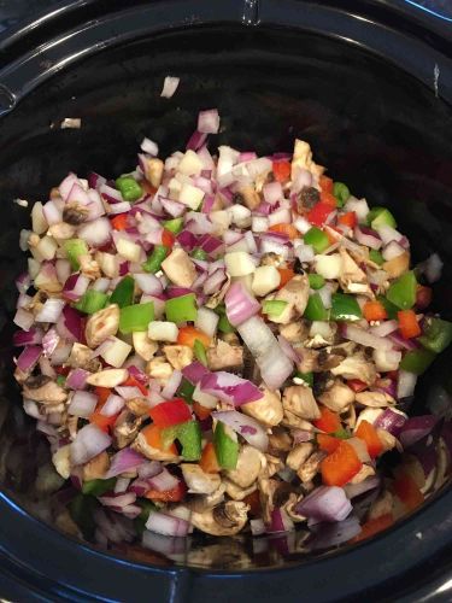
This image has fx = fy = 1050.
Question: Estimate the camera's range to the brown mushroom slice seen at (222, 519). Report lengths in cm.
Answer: Somewhere near 49.1 cm.

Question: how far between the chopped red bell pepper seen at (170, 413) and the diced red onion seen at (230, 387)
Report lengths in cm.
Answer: Looks like 3.1 cm.

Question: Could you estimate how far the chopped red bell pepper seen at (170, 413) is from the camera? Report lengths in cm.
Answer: Around 49.5 cm.

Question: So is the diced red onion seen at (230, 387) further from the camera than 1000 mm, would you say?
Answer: no

